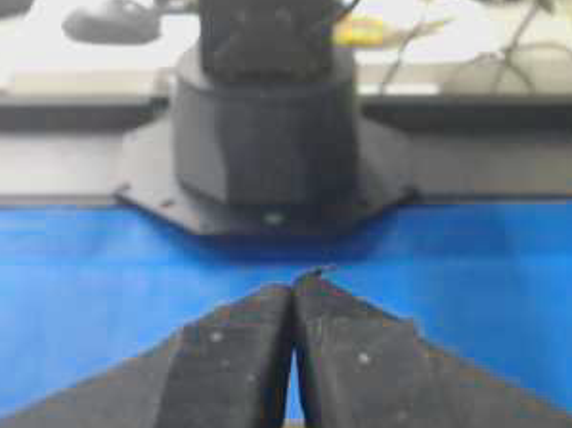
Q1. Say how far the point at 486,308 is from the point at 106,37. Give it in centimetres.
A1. 62.7 centimetres.

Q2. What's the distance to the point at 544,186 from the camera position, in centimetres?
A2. 85.3 centimetres.

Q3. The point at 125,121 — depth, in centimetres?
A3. 94.1 centimetres.

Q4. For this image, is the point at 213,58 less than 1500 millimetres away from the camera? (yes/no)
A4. Yes.

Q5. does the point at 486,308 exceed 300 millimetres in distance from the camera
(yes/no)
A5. Yes.

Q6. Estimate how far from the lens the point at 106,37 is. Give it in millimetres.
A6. 1218 millimetres.

